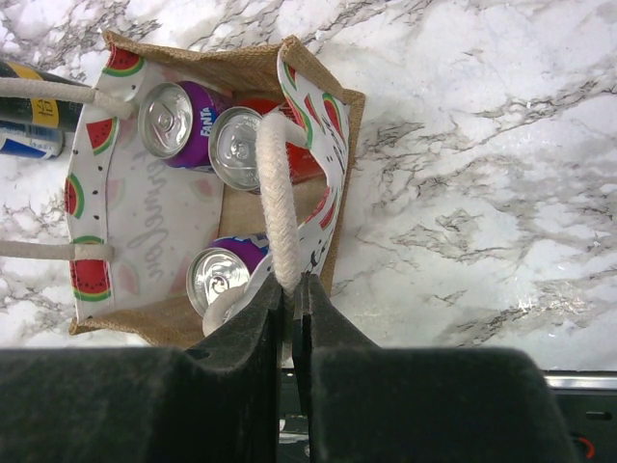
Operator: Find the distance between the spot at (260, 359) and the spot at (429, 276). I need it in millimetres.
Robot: About 275 mm
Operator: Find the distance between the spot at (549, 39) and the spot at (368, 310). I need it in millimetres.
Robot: About 257 mm
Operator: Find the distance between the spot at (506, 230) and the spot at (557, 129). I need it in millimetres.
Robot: About 83 mm
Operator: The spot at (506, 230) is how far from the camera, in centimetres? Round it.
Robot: About 30 cm
